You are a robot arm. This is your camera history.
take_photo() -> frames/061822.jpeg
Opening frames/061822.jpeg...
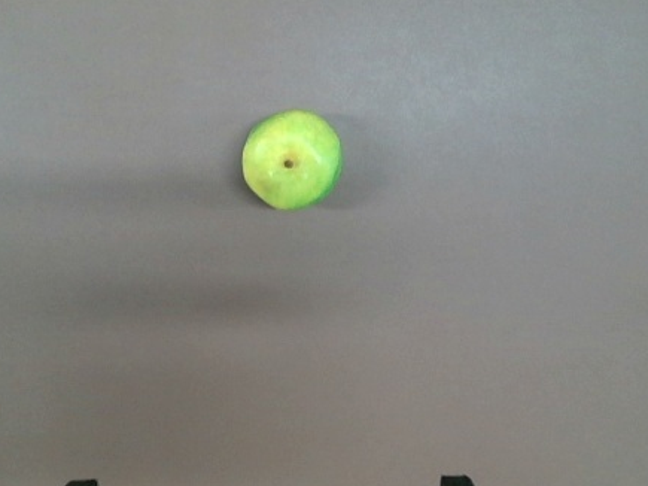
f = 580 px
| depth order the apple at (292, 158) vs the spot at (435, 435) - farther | the spot at (435, 435) |
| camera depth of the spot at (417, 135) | 20.1 inches |
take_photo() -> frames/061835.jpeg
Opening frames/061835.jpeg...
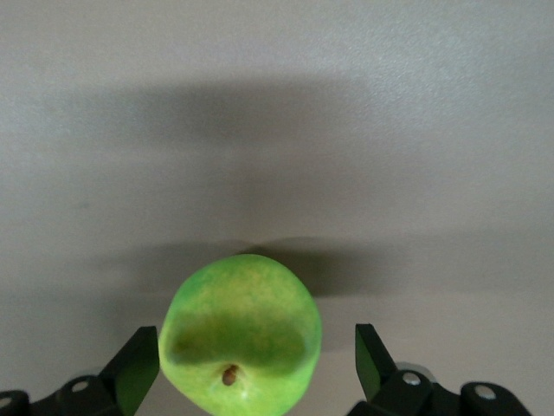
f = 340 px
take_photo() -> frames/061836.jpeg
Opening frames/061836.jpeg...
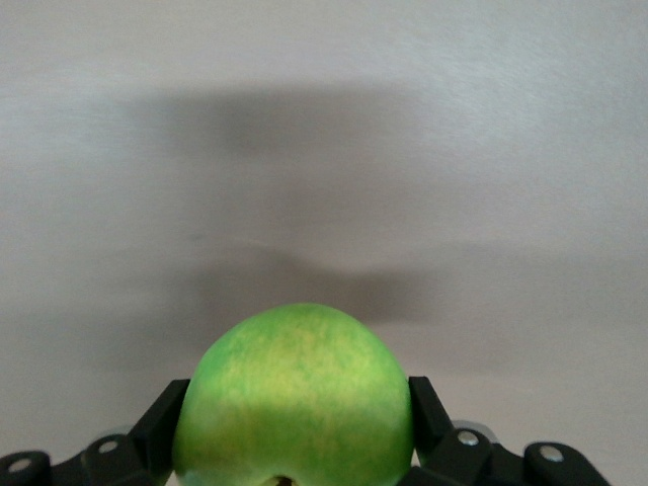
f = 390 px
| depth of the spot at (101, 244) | 9.1 inches |
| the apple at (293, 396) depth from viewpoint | 4.3 inches |
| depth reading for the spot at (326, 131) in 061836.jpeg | 7.7 inches |
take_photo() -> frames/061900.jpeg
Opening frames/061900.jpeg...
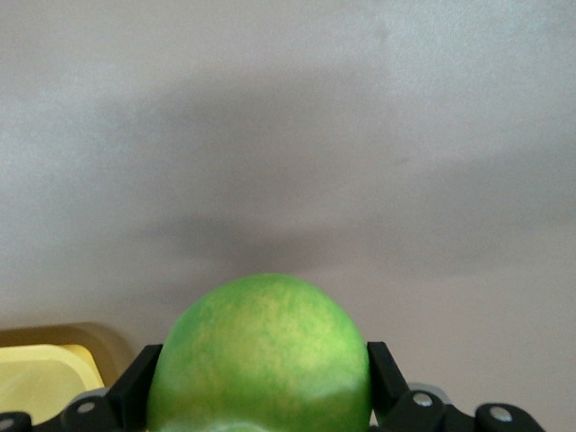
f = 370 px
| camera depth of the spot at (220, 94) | 9.6 inches |
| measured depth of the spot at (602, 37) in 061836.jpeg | 6.7 inches |
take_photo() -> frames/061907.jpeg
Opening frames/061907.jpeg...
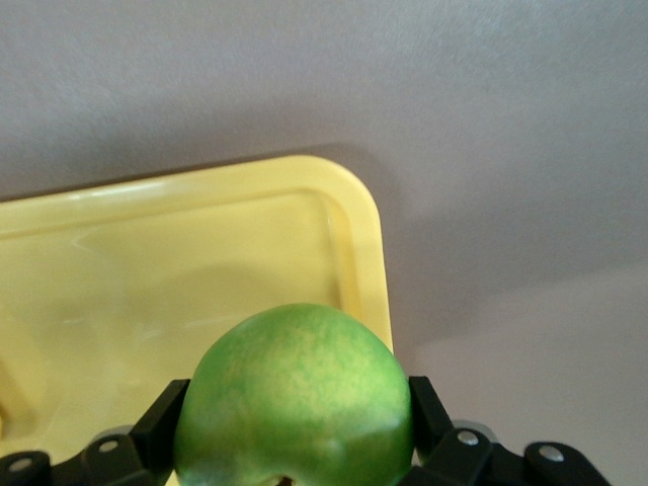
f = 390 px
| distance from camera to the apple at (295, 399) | 4.3 inches |
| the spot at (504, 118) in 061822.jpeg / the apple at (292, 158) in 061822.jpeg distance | 7.6 inches |
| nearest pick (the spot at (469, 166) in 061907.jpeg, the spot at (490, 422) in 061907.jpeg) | the spot at (469, 166) in 061907.jpeg |
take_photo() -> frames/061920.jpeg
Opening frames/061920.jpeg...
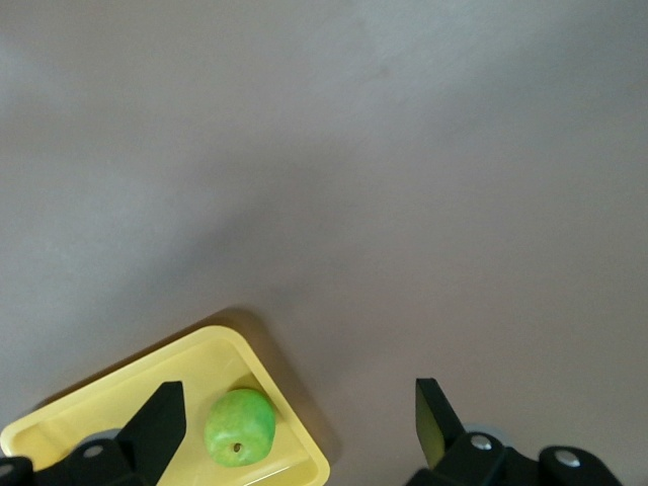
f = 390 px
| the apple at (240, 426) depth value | 16.3 inches |
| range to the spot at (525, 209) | 16.4 inches |
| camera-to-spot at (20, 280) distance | 16.9 inches |
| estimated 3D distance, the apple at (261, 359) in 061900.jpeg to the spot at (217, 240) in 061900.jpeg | 7.0 inches |
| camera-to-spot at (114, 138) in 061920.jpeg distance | 15.2 inches |
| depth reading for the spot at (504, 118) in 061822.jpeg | 20.0 inches |
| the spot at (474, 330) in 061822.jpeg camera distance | 21.4 inches |
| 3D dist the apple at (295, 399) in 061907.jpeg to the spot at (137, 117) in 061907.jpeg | 6.3 inches |
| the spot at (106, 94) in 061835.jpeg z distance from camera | 7.1 inches |
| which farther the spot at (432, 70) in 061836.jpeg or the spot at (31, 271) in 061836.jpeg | the spot at (31, 271) in 061836.jpeg |
